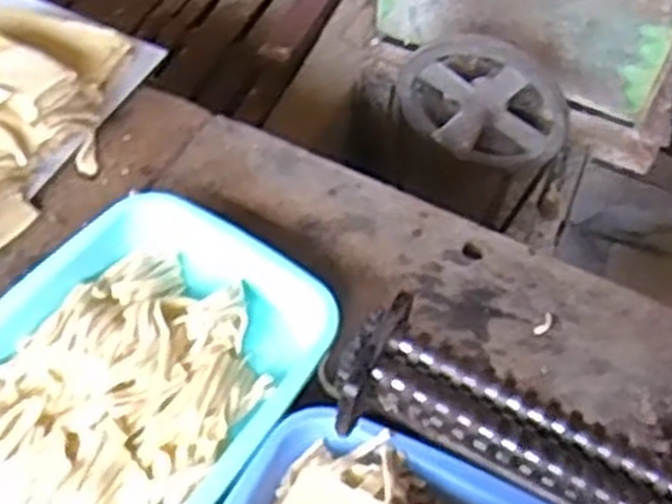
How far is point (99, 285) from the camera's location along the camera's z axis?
2.558ft

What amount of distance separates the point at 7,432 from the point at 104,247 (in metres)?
0.160

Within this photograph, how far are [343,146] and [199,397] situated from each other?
0.629 m

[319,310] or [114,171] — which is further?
[114,171]

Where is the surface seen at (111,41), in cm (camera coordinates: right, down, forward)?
(-20.9, -19.7, 89.6)

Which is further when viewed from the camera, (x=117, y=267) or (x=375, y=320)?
(x=117, y=267)

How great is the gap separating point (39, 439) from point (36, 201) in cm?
22.9

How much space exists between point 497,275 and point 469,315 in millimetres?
47

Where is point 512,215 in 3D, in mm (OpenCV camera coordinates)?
(237, -50, 1277)

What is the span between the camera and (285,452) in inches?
27.26

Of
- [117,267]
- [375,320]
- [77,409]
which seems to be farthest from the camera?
[117,267]

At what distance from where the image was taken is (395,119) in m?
1.236

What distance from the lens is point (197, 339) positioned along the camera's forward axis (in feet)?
2.476

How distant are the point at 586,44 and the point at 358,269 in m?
0.463

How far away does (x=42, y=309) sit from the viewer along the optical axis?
0.765m

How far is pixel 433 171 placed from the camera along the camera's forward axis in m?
1.200

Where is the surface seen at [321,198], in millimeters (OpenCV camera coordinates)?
(-13, -49, 860)

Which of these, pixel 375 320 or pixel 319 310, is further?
pixel 319 310

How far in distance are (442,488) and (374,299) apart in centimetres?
18.2

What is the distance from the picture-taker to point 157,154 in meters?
0.882

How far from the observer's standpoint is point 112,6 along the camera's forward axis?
5.109 feet

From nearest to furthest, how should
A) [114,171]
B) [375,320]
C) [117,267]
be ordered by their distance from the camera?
[375,320], [117,267], [114,171]

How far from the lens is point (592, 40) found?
3.552 ft
